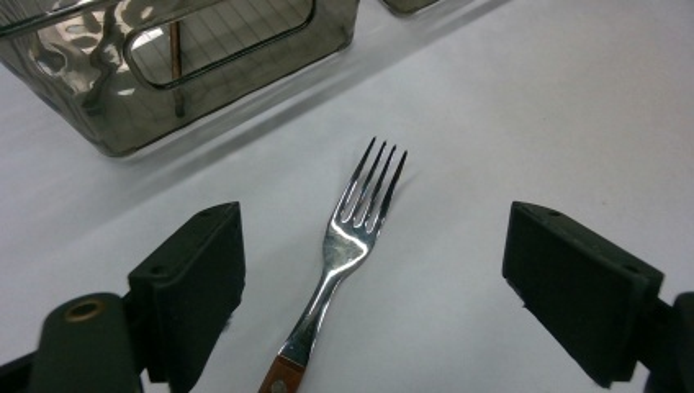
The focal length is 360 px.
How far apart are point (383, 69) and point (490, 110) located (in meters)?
0.066

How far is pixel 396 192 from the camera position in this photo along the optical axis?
180mm

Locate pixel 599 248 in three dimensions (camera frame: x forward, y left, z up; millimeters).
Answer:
(72, -52, -10)

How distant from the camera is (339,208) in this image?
6.84 inches

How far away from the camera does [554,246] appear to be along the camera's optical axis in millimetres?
80

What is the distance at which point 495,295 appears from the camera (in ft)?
0.542

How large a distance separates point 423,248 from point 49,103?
165 millimetres

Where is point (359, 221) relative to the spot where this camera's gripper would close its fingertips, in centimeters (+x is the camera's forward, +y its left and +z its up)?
(5.9, 0.4, -0.5)

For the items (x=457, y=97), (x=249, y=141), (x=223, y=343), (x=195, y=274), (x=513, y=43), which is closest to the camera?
(x=195, y=274)

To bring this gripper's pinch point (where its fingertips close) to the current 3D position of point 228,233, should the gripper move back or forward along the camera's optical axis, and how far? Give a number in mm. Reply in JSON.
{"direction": "back", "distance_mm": 26}

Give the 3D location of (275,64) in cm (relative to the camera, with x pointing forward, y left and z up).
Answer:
(18.3, 3.7, 6.8)

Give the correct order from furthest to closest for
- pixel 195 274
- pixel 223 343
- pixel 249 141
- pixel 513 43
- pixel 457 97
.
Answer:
1. pixel 513 43
2. pixel 457 97
3. pixel 249 141
4. pixel 223 343
5. pixel 195 274

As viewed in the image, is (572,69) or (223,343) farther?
(572,69)

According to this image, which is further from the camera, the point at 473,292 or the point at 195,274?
the point at 473,292

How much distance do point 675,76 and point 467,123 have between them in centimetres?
15.1

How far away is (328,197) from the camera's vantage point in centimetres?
17.6

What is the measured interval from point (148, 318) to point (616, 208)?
8.62 inches

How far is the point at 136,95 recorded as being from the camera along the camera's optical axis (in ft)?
0.478

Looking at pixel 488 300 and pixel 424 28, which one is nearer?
pixel 488 300

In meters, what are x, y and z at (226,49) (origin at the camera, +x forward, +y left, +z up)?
(0.202, 0.069, 0.084)

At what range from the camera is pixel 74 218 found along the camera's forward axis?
0.526ft

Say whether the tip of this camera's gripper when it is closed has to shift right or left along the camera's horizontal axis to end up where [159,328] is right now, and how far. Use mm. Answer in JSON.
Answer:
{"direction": "left", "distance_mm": 43}

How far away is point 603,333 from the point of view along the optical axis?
70 mm

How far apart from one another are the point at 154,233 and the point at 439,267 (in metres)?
0.133

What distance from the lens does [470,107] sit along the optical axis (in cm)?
20.5

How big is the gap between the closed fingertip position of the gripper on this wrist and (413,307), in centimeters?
6.6

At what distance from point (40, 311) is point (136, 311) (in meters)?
0.120
